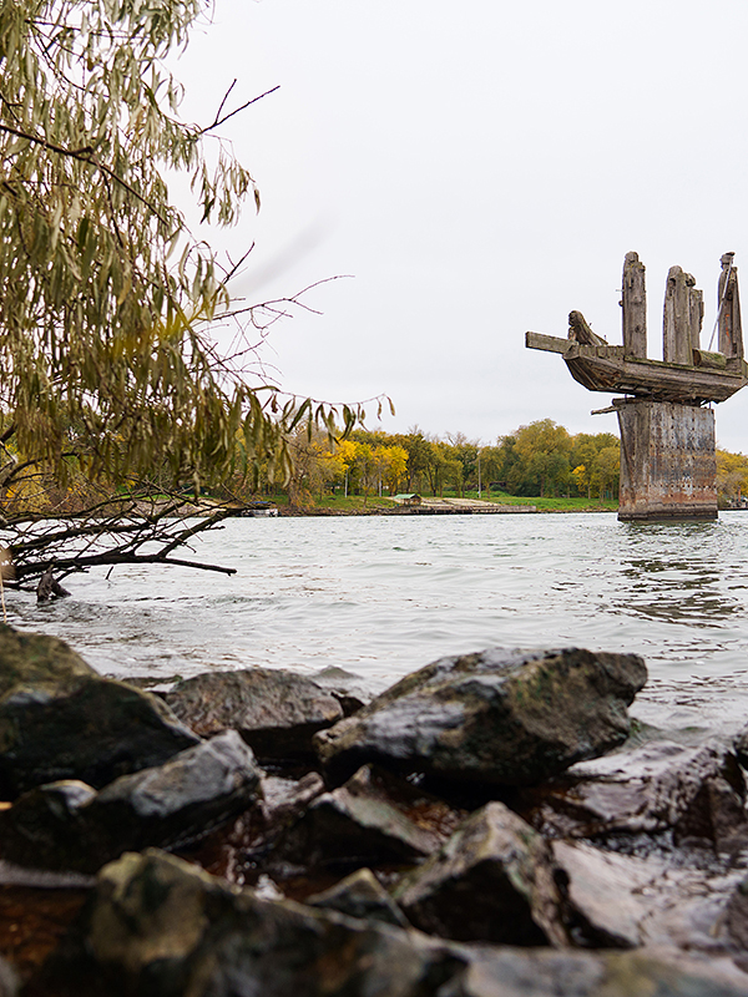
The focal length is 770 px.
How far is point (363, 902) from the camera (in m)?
1.935
